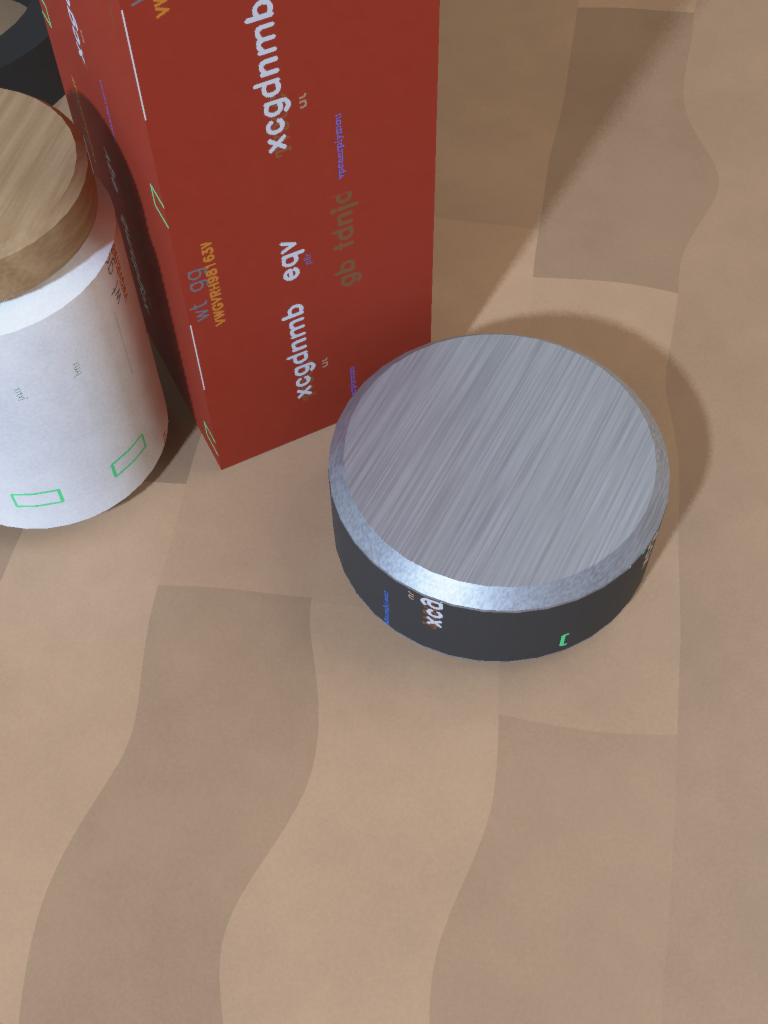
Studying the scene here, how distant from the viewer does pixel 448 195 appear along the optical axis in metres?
0.401

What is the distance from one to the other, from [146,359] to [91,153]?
0.061 meters

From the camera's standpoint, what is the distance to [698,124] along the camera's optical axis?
0.419 meters

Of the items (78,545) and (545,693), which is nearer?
(545,693)

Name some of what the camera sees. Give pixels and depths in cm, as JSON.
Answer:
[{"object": "can", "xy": [496, 495], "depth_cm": 29.3}]

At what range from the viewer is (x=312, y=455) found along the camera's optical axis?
0.344 m

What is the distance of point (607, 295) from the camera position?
0.376 metres

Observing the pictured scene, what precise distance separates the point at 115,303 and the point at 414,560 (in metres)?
0.093

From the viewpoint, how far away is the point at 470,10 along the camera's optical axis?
0.456m

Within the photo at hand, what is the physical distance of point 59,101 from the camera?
0.430 metres

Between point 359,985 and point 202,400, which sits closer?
point 359,985

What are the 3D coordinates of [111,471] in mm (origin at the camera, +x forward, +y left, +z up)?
(317, 71, 11)

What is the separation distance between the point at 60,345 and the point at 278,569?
3.34 inches

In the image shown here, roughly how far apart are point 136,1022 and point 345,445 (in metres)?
0.140

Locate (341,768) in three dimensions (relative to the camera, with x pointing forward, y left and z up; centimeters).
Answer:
(29.2, 1.0, -6.2)

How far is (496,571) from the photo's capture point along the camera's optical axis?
28.1 cm

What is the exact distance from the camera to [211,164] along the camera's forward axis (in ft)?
0.841
